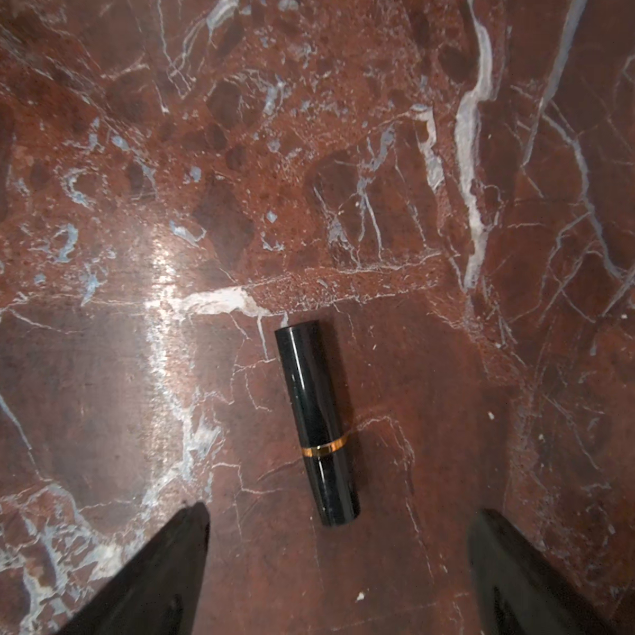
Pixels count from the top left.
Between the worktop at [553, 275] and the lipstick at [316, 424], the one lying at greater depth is the worktop.
